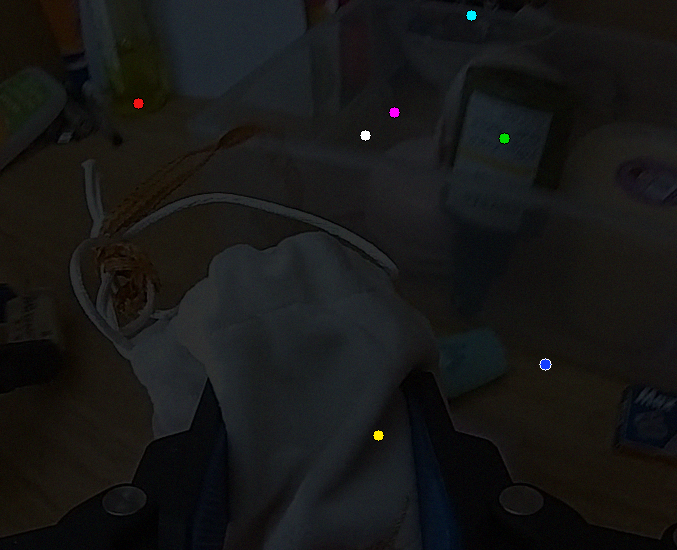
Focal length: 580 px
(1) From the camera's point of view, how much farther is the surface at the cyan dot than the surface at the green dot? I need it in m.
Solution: 0.113 metres
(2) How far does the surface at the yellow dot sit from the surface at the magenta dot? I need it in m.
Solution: 0.280 metres
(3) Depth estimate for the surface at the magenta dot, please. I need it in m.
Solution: 0.349 metres
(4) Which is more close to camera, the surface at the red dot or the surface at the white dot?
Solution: the surface at the white dot
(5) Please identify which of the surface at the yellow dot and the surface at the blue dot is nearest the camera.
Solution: the surface at the yellow dot
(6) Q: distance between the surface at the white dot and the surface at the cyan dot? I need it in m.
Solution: 0.093 metres
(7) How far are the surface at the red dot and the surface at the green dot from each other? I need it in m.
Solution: 0.299 metres
